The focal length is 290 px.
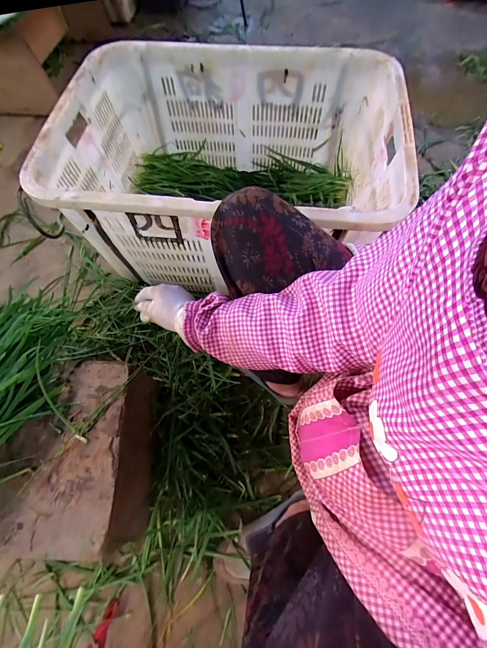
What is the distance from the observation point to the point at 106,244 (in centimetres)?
63.6

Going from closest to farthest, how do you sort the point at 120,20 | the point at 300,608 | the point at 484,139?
the point at 484,139
the point at 300,608
the point at 120,20

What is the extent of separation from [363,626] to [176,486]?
42.9 cm

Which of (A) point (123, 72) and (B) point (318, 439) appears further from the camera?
(A) point (123, 72)

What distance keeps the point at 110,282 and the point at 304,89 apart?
709mm

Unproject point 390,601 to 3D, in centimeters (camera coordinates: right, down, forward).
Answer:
(13.3, 25.3, 26.3)

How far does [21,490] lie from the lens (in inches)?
17.70

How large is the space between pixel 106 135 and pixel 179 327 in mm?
574

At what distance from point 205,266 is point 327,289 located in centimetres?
38.6

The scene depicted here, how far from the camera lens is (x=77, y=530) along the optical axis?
0.427 m

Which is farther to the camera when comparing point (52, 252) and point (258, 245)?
point (52, 252)

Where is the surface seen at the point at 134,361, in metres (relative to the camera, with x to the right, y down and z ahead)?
(-0.274, 0.094, 0.731)

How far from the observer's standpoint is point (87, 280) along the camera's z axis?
32.21 inches

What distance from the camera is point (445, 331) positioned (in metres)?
0.146

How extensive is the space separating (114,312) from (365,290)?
66.9 cm

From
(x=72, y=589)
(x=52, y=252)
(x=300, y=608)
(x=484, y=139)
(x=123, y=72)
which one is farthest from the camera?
(x=52, y=252)

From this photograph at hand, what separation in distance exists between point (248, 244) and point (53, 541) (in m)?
0.508

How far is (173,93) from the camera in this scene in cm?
71.1

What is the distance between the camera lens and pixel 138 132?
0.785 metres

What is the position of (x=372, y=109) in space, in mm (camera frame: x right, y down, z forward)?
(314, -524, 710)

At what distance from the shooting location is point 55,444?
472 mm

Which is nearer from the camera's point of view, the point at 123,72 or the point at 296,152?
the point at 123,72

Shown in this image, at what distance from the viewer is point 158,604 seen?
55.6cm
